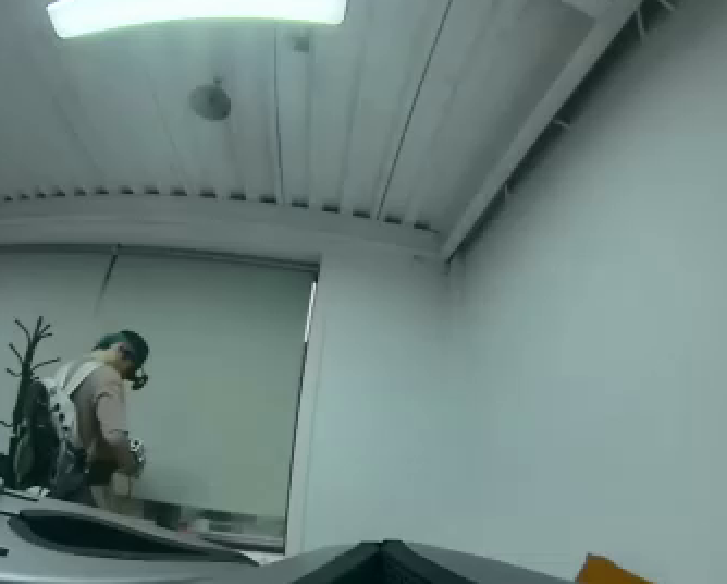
Question: What's the extra depth of pixel 397,242 beyond pixel 477,388? I need it in cm. Leave out the unit.
Answer: 68

Question: What depth would a depth sensor at the camera report for pixel 338,336? I need it in cm. Leave out the unit.
Answer: 209

Question: At what distance from the camera does pixel 255,360 appear? I need it in cm. Leave out the unit.
Answer: 210

Question: Say the depth of pixel 560,341. I need it in cm. Leave out the unit.
Answer: 119

Question: Range to pixel 253,295? I need it in cm. Leave out the unit.
Answer: 233

Question: How far off is pixel 516,245 from whoever took this picture? I need it in cm. Leave out the unit.
Answer: 171

Question: Estimate the real-world distance between pixel 516,245 and pixel 477,388. I need it in cm. Leave out the unit.
Answer: 83

